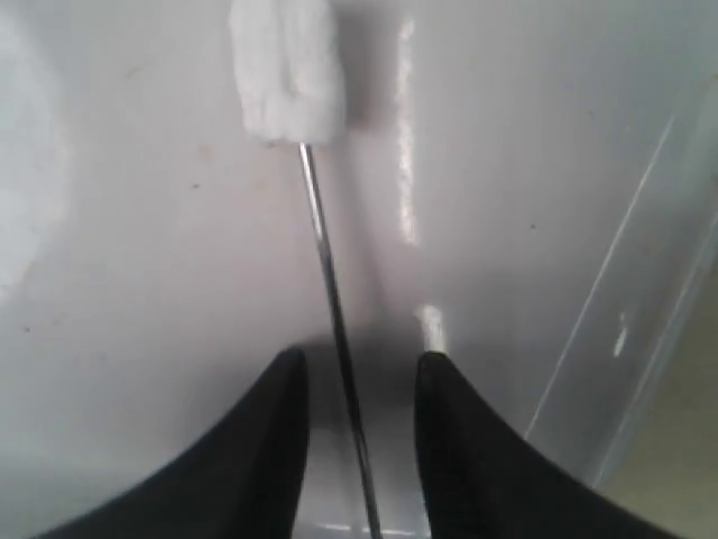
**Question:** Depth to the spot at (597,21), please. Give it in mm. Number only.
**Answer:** 120

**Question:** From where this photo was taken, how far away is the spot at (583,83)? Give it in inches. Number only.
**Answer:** 4.8

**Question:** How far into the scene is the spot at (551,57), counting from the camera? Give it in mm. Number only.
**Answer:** 120

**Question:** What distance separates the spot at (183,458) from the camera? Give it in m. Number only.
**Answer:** 0.075

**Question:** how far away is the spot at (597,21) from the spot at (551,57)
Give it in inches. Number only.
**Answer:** 0.5

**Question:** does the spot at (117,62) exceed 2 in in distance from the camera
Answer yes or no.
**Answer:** yes

